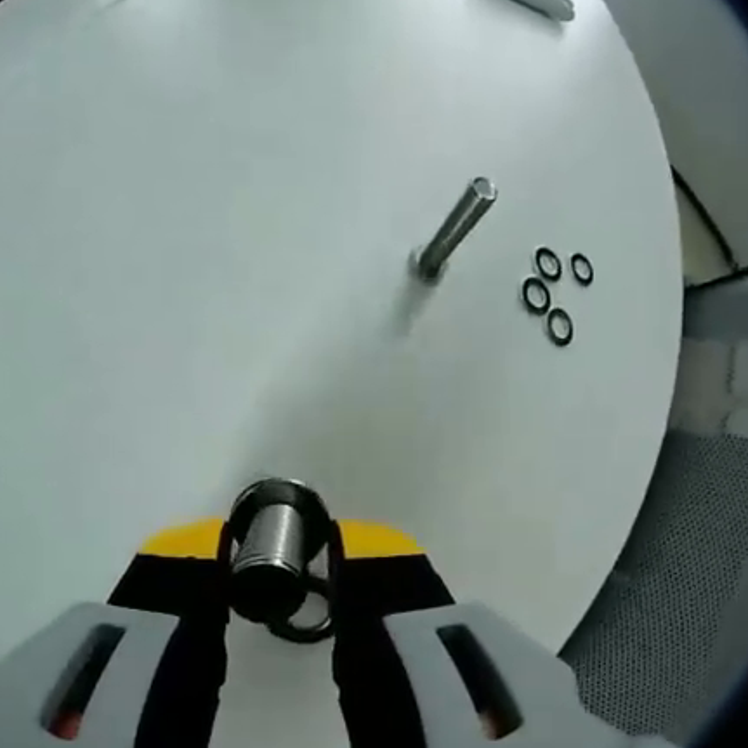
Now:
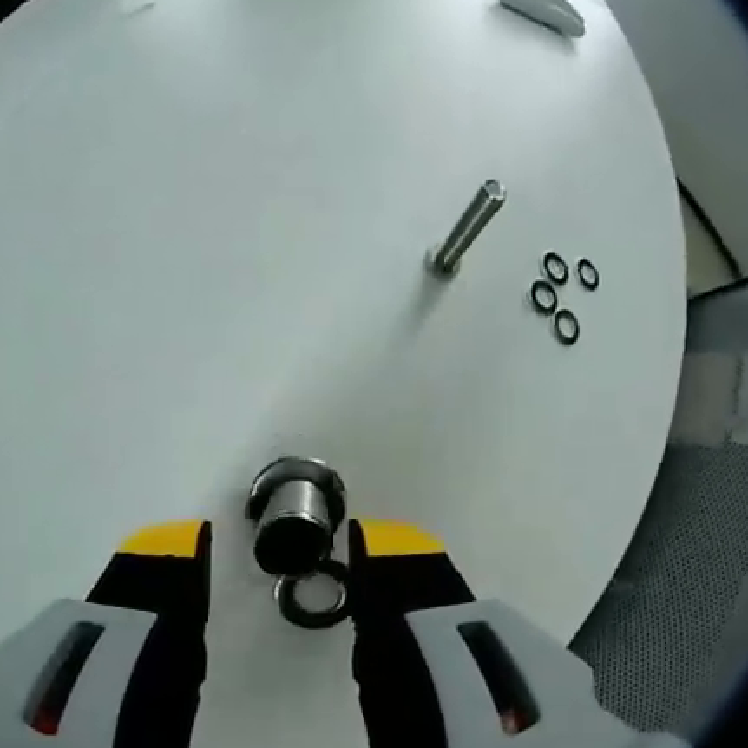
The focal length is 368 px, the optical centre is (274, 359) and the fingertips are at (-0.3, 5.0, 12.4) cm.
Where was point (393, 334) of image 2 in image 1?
[378, 337]
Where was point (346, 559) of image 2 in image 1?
[325, 569]
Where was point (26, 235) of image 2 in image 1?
[6, 239]
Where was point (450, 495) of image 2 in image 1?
[438, 496]
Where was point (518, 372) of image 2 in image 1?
[509, 374]
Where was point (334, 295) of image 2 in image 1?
[313, 301]
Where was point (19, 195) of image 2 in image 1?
out of view
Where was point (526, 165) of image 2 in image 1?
[511, 153]
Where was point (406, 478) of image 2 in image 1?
[393, 481]
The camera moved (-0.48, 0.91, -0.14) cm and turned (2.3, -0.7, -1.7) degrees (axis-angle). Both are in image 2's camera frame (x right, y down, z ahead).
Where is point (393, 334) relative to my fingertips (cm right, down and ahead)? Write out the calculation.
In image 1: (378, 337)
Lens distortion: small
Without the rotation = (378, 337) rotated by (-2.3, 0.7, 1.7) degrees = (383, 355)
Shift in y = 355 - 334 = 21 px
Pixels from centre = 355 - 359 = -4 px
Depth = (focal length * move down - pixels from centre * move ahead) / shift = (368 * 0.91 - (-4) * (-0.14)) / 21 = (334.88 - 0.56) / 21 = 334.32 / 21 = 15.9 cm
Right of the camera: about 5.3 cm
Down from the camera: about -1.1 cm
Offset = (right, down, depth) - fingertips = (5.3, -1.1, 15.9) - (-0.3, 5.0, 12.4) = (5.6, -6.1, 3.5) cm
Between the fingers? no
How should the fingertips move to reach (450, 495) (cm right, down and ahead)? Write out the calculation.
In image 1: (438, 496)
Lens distortion: noticeable, but triangulation still works here
Without the rotation = (438, 496) rotated by (-2.3, 0.7, 1.7) degrees = (442, 519)
Shift in y = 519 - 495 = 24 px
Pixels from centre = 519 - 359 = 160 px
Depth = (focal length * move down - pixels from centre * move ahead) / shift = (368 * 0.91 - 160 * (-0.14)) / 24 = (334.88 - (-22.4)) / 24 = 357.28 / 24 = 14.9 cm
Right of the camera: about 8.2 cm
Down from the camera: about 6.3 cm
Offset = (right, down, depth) - fingertips = (8.2, 6.3, 14.9) - (-0.3, 5.0, 12.4) = (8.5, 1.3, 2.5) cm
Between the fingers? no
